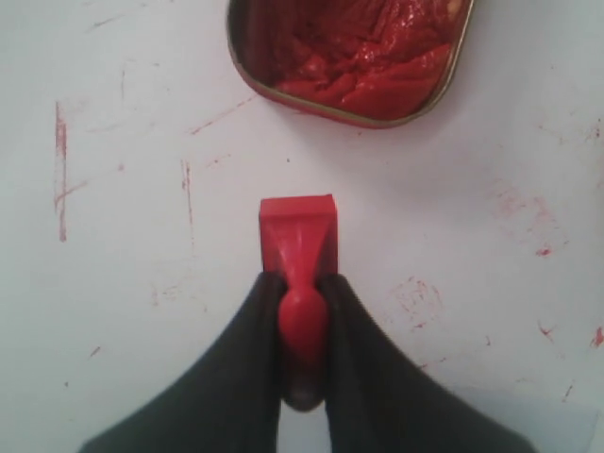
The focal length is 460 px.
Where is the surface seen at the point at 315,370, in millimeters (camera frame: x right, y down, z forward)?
(3, 37, 105)

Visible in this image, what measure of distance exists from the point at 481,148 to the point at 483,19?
0.051 metres

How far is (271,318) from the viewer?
0.100 m

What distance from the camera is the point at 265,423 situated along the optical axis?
0.295ft

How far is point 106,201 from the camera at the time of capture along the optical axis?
0.180m

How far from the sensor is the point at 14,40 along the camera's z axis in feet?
0.574

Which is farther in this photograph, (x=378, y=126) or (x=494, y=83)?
(x=494, y=83)

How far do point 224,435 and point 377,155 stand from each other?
14.2cm

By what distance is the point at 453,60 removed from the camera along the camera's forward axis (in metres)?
0.167

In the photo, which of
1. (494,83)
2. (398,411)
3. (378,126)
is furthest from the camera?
(494,83)

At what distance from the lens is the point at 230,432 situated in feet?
0.204

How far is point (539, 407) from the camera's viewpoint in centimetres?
19.7

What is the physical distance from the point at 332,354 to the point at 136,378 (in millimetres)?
118

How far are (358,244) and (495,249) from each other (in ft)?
0.187

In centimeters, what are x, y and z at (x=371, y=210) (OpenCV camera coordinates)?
(2.9, 0.2, 18.8)

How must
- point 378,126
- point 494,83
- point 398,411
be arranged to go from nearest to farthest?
point 398,411 < point 378,126 < point 494,83

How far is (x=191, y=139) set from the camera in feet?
0.595

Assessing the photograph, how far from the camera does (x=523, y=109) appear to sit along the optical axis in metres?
0.191

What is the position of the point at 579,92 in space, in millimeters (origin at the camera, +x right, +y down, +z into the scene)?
(114, -47, 192)

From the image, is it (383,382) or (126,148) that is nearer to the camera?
(383,382)

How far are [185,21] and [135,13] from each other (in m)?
0.019

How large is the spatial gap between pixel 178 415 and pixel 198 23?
152 millimetres

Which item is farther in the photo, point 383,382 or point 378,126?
point 378,126
